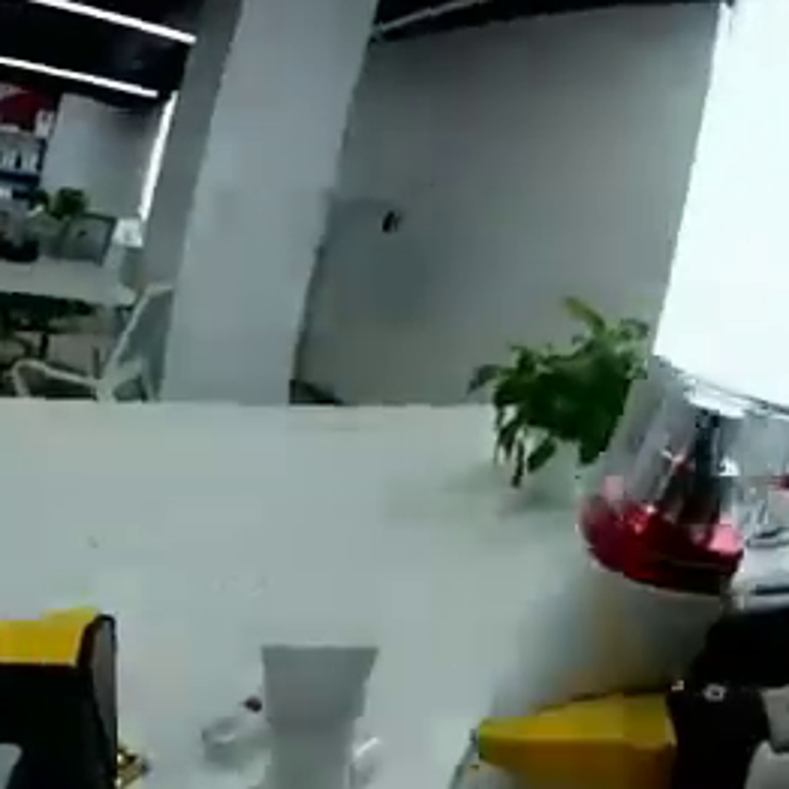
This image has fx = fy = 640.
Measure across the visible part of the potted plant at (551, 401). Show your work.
Physical size: about 35.3 cm
Endpoints: (498, 443), (646, 329)
Apparent size = sqrt((646 - 498)^2 + (443 - 329)^2) = 187 px
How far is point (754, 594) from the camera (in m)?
0.182
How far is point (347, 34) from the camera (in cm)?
304.3
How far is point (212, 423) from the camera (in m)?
1.118
